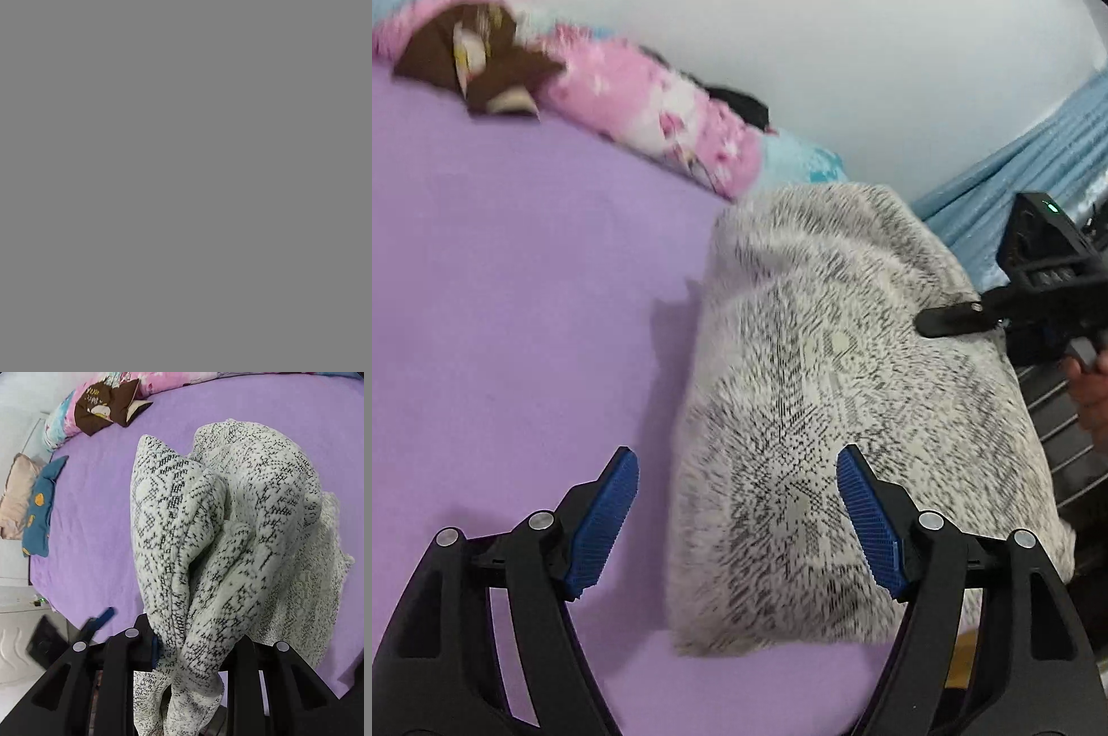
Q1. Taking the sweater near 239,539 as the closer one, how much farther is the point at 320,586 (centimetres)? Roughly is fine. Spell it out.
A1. fifteen centimetres

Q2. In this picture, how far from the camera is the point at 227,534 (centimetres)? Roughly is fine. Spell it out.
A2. eight centimetres

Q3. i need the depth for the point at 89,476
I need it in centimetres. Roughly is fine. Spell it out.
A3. sixty-four centimetres

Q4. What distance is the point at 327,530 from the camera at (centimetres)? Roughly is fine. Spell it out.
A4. twenty-three centimetres

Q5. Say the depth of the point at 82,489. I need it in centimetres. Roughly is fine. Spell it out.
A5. sixty-six centimetres

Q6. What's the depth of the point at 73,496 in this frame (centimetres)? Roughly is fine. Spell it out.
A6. seventy centimetres

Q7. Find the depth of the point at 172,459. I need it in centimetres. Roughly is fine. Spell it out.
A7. nine centimetres

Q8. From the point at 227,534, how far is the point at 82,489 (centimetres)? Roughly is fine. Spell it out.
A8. eighty centimetres

